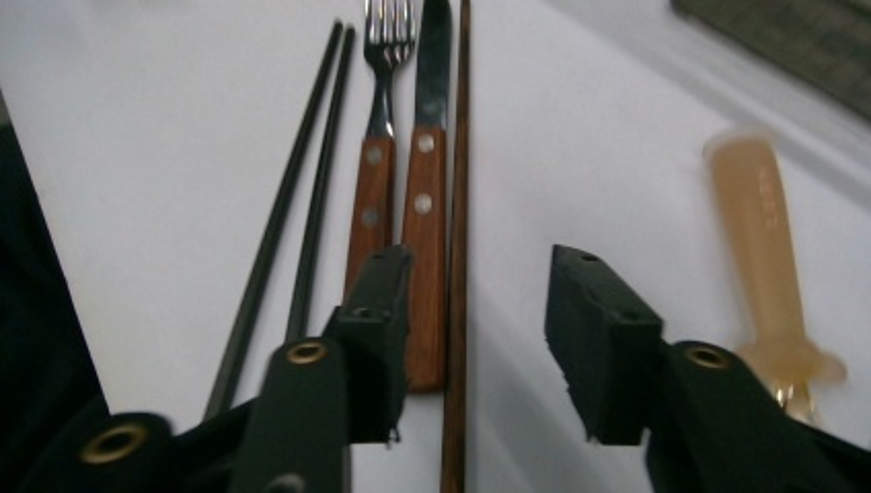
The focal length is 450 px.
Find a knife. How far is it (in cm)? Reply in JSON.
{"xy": [424, 237], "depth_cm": 14.6}
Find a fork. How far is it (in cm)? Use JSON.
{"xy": [389, 46], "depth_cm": 20.2}
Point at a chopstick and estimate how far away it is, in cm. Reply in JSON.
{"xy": [224, 385], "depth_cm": 13.9}
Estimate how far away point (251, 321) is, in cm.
14.9
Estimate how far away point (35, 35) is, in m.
0.246
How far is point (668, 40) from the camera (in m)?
0.188
